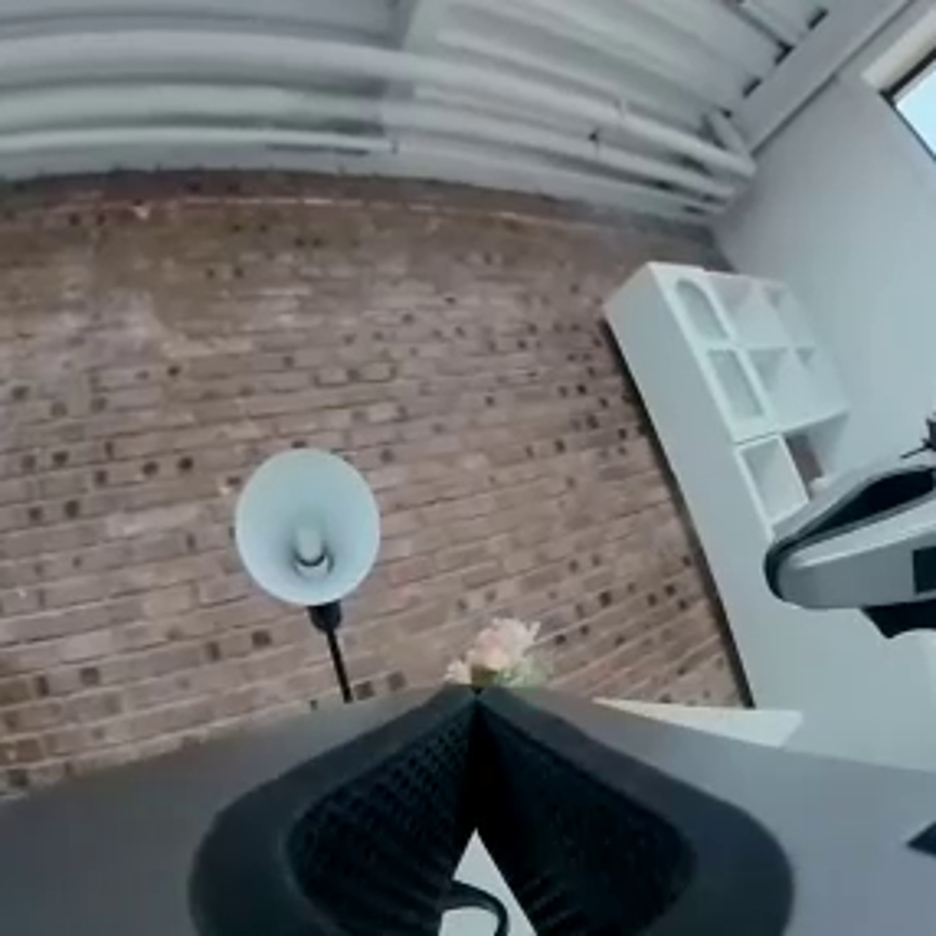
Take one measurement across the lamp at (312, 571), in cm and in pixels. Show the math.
Actual size ≈ 12.7 cm
Opposite edges: (240, 558), (362, 581)
Apparent size = √((362 - 240)² + (581 - 558)²) = 124 px
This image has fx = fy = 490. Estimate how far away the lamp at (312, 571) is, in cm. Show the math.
Distance = focal length · actual size / apparent size = 490 · 12.7 / 124 = 50.2 cm
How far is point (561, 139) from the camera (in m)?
1.708
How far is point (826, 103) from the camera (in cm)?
184.1
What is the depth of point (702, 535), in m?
1.514
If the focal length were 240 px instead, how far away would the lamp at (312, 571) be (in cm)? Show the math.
Distance = focal length · actual size / apparent size = 240 · 12.7 / 124 = 24.6 cm
